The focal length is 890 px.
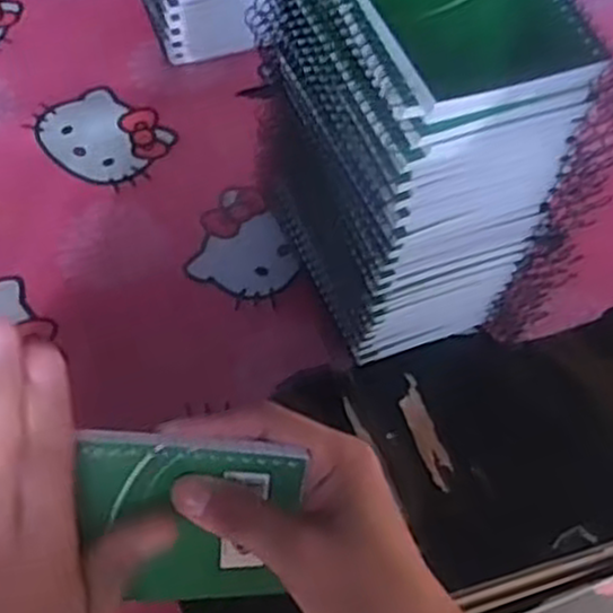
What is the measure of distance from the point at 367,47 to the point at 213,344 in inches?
8.39

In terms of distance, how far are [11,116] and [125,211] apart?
0.114 metres

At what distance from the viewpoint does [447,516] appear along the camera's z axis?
471 millimetres

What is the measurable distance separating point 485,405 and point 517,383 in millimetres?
25

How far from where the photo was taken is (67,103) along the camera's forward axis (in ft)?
2.004

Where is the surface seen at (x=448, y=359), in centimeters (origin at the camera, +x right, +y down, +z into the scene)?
(8.3, 3.2, 52.7)

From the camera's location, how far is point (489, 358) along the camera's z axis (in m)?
0.528

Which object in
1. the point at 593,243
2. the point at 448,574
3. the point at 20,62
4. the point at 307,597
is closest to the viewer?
the point at 307,597

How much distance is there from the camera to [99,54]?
2.095 ft

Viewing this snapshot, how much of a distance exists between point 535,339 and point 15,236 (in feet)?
1.069

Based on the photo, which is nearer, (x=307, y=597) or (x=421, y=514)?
(x=307, y=597)

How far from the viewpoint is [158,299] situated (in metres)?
0.534

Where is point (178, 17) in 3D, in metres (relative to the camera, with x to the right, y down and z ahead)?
(-0.086, -0.194, 0.604)

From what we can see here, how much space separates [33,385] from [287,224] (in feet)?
0.851

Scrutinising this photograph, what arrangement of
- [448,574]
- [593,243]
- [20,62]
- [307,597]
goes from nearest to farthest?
[307,597], [448,574], [593,243], [20,62]

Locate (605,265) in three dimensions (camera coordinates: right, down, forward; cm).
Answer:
(18.8, -2.5, 57.1)

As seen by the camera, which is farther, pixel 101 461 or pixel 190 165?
pixel 190 165

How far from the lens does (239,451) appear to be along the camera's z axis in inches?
13.83

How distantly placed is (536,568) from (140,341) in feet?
0.832

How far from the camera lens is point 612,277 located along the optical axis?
1.874 feet

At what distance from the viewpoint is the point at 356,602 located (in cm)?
34.7

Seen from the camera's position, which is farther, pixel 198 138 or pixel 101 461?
pixel 198 138

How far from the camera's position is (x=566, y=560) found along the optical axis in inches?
18.62
